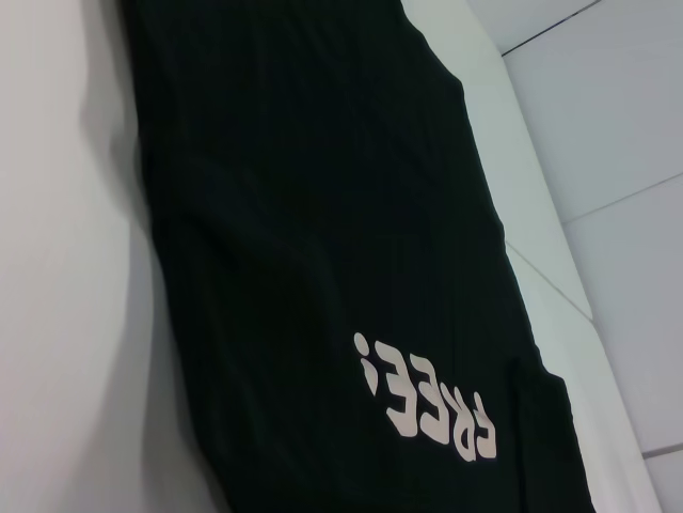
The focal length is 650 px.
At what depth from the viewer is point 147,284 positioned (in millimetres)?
243

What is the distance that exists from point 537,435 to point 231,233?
1.206ft

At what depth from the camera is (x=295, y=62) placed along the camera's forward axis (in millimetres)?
423

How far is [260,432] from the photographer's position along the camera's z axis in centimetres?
24.8

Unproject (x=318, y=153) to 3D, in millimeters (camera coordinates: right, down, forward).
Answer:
(-10, -66, 401)

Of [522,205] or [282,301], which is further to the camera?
[522,205]

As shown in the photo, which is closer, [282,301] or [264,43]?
[282,301]

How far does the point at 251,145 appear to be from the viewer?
1.092 feet

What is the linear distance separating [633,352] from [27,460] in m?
0.945

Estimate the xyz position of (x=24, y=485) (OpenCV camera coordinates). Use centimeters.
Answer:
(-8.3, 6.0, 17.6)

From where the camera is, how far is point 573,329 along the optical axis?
2.810 feet

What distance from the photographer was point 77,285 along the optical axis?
0.709 feet

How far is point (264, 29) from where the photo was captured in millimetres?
403

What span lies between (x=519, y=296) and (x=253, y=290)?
446 millimetres

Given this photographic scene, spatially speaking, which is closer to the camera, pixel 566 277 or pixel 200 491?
pixel 200 491

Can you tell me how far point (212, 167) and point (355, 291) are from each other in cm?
12.4

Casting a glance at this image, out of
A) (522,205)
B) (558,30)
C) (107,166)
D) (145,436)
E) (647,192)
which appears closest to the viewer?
(145,436)

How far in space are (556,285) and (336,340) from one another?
0.632 m

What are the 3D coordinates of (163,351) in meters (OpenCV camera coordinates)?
(-0.062, 0.033, 0.237)

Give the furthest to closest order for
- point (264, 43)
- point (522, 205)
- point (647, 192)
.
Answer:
1. point (647, 192)
2. point (522, 205)
3. point (264, 43)

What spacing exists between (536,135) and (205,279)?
102.5 cm

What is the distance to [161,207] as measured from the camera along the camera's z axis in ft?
0.844

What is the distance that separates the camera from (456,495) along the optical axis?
1.245ft
